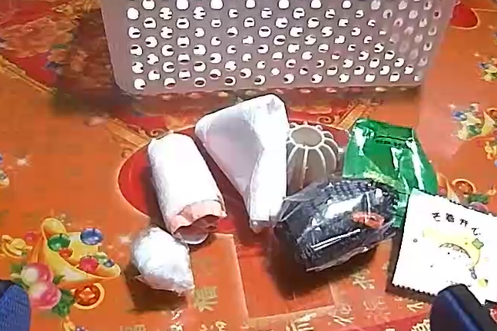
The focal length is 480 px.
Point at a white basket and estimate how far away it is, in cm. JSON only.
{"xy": [266, 1], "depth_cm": 31.2}
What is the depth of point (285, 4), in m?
0.317
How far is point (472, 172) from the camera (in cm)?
31.8
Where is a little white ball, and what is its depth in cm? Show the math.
Pixel: (160, 259)
Edges: (132, 242), (194, 284)
Size in the image = sqrt((194 - 132)^2 + (284 - 242)^2) = 75 px
Physical size ≈ 3.8 cm
Distance from the camera = focal length * physical size / size in the image = 480 * 3.8 / 75 = 24.3 cm
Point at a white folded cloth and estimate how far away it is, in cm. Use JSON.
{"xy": [253, 147], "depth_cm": 27.1}
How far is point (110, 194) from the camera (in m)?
0.298
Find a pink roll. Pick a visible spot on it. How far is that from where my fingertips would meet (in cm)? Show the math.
Where the fingertips would meet: at (227, 273), depth ≈ 13.1 cm
Pink roll: at (183, 182), depth ≈ 26.6 cm
Forward = object depth - fingertip depth = 26.6 - 13.1 = 13.5 cm
Right of the fingertips ≈ -2.5 cm
Down from the fingertips ≈ -1.6 cm
Distance = sqrt(forward^2 + right^2 + down^2) = sqrt(13.5^2 + (-2.5)^2 + (-1.6)^2) = 13.8 cm
